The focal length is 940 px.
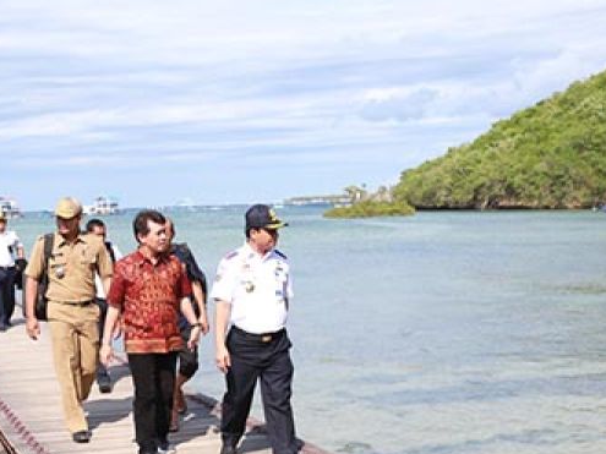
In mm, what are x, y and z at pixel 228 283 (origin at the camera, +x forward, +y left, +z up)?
(6953, 561, -425)

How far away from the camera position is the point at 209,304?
942 inches

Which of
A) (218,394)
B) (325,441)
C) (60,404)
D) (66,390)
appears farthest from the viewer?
(218,394)

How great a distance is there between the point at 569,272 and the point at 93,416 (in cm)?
3399

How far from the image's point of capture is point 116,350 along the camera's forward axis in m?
18.9

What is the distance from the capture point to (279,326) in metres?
6.97

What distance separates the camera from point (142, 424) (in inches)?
291

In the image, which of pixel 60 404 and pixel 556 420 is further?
pixel 556 420

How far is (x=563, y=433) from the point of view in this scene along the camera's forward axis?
13.7m

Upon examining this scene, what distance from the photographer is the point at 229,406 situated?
7.52m

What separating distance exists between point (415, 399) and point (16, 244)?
289 inches

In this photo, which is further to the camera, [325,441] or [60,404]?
[325,441]

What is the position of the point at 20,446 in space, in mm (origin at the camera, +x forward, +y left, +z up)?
(8193, 2551, -1980)

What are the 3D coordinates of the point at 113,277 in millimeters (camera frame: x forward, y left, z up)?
(7627, 1566, -418)

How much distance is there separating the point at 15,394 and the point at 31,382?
2.37 feet

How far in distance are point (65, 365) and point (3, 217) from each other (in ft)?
26.1

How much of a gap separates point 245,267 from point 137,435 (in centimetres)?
173

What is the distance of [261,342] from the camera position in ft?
22.7

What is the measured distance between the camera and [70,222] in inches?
331

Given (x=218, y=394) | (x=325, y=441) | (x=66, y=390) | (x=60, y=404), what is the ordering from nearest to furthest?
(x=66, y=390) < (x=60, y=404) < (x=325, y=441) < (x=218, y=394)

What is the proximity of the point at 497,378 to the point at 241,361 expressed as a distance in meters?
11.9

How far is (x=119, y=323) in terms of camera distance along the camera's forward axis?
25.1 feet
